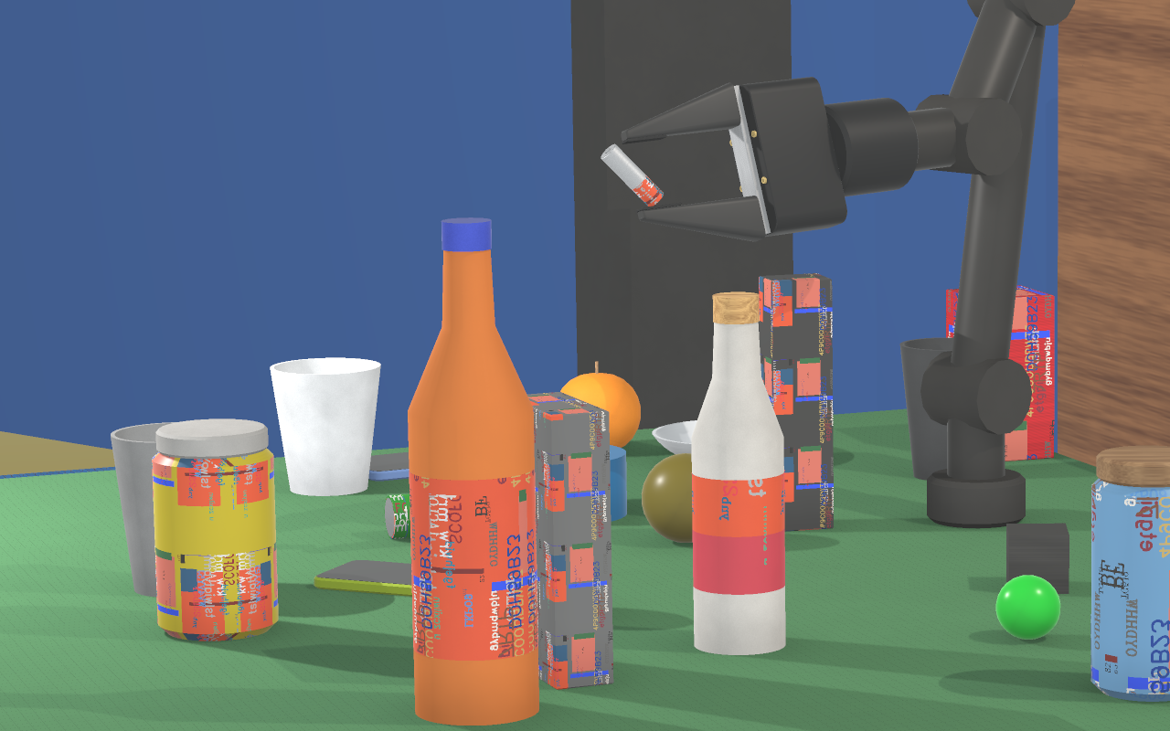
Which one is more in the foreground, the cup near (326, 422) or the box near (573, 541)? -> The box.
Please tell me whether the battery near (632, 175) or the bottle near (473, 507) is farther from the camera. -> The battery.
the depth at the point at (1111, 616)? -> 224 cm.
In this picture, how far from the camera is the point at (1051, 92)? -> 566 cm.
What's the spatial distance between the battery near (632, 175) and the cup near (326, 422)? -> 48 cm.
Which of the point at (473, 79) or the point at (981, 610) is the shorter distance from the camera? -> The point at (981, 610).
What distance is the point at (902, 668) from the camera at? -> 234 cm.
